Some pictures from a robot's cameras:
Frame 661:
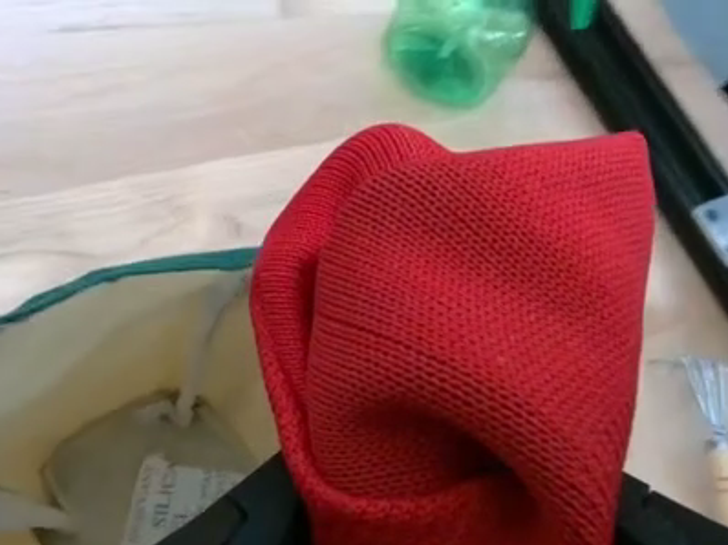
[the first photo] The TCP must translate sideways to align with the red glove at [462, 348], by 2 mm to the right.
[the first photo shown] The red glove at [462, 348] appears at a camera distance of 66 mm.
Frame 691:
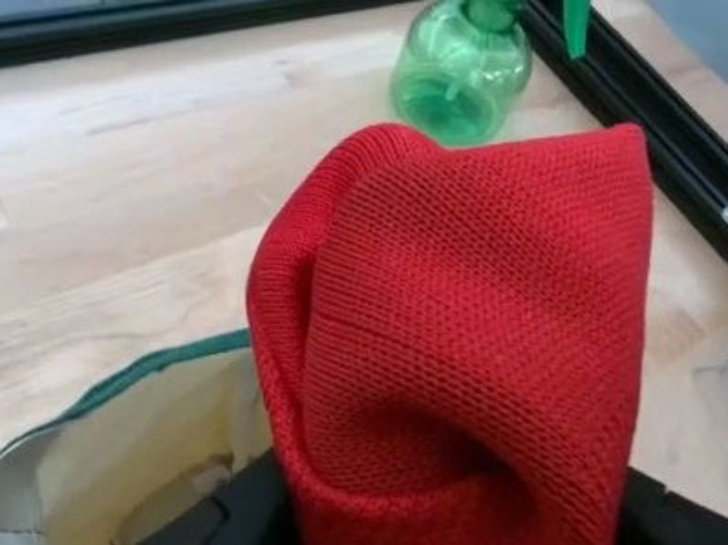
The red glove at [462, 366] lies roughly 48 mm from the fingertips.
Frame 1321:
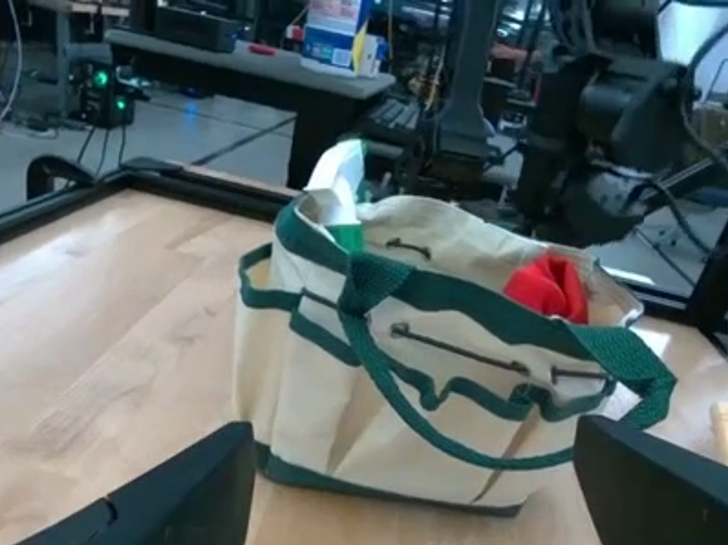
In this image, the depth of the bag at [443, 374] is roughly 254 mm.
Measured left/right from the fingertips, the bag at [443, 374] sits 27 mm to the right.
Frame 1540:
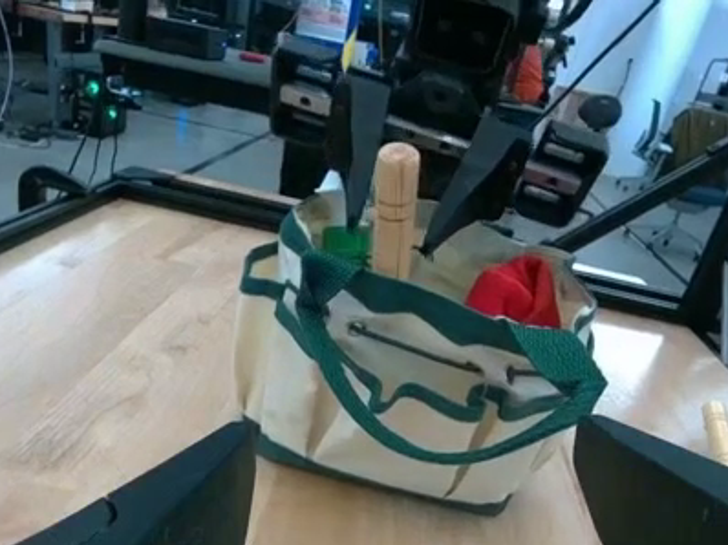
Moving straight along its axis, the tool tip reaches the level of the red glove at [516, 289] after 189 mm.
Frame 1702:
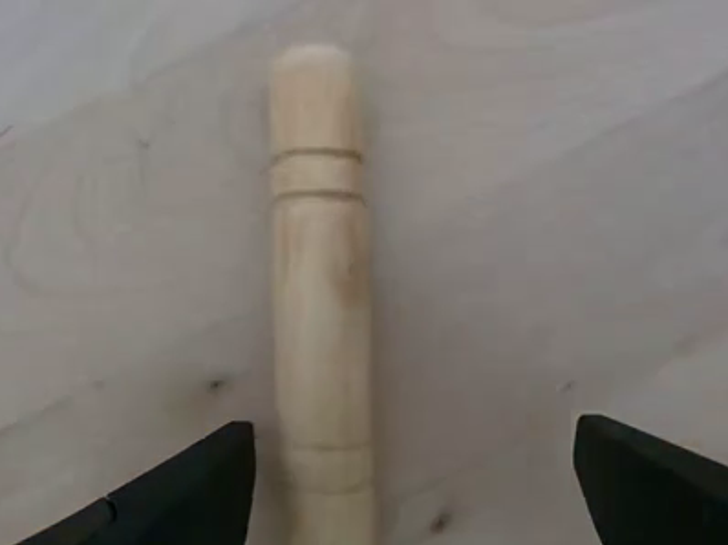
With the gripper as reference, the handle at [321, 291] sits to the left.
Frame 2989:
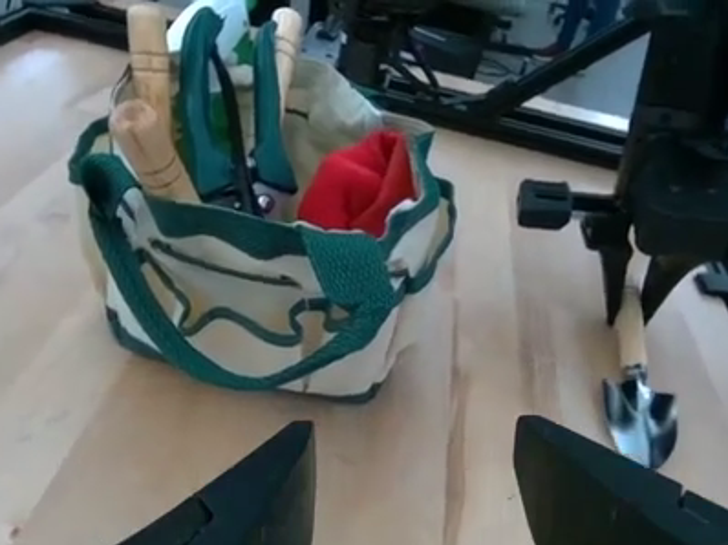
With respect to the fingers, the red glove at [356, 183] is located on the left.
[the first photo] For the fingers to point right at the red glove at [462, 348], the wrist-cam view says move up.
